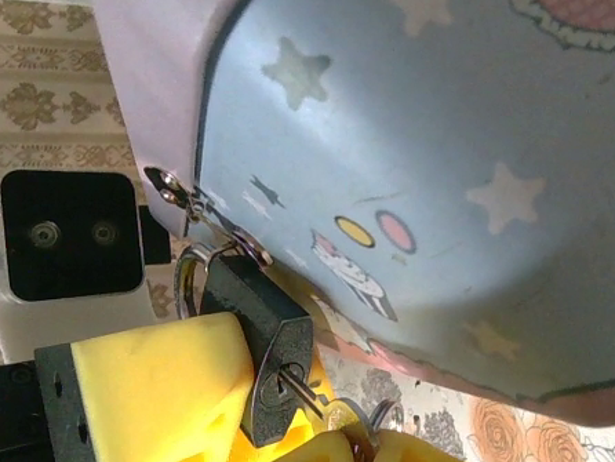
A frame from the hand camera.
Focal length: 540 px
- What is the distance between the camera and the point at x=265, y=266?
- ~11.4cm
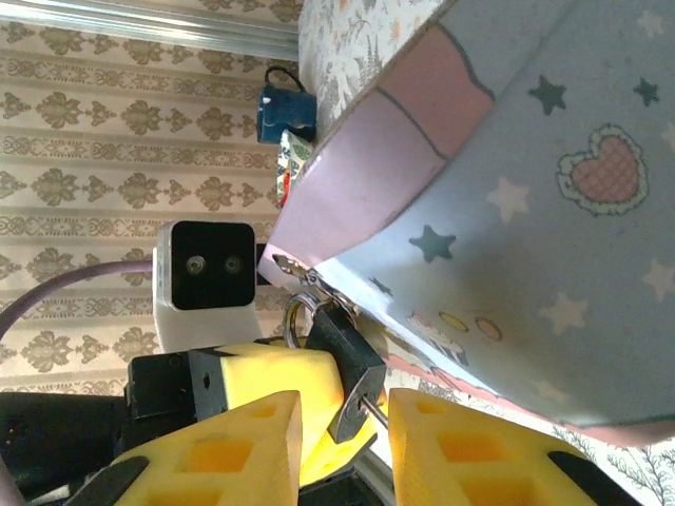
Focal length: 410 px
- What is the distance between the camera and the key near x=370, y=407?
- ~12.4cm
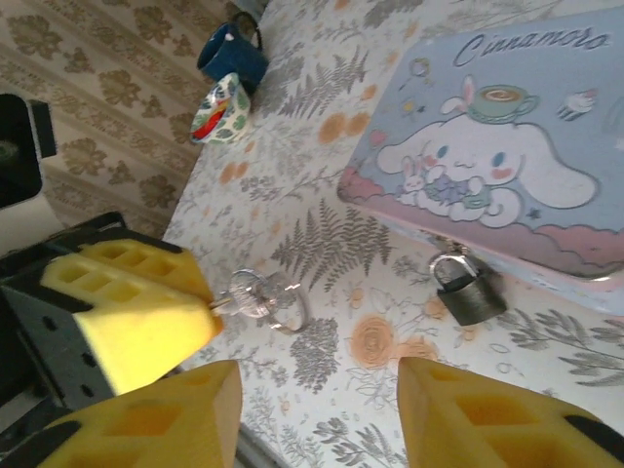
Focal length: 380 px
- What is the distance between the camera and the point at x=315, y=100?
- ~48.6cm
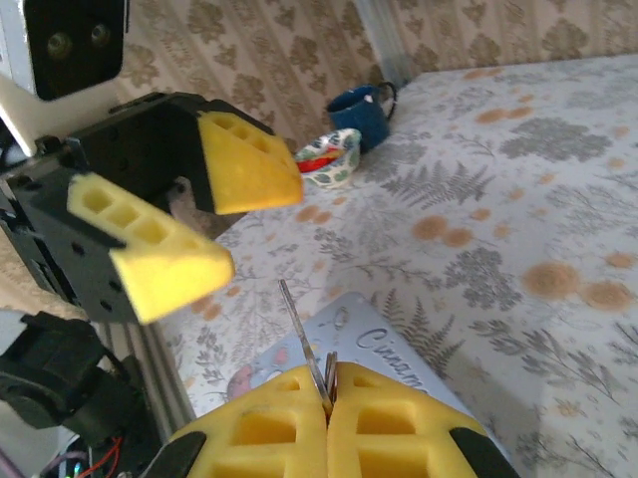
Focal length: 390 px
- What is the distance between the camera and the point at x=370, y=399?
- ~7.2cm
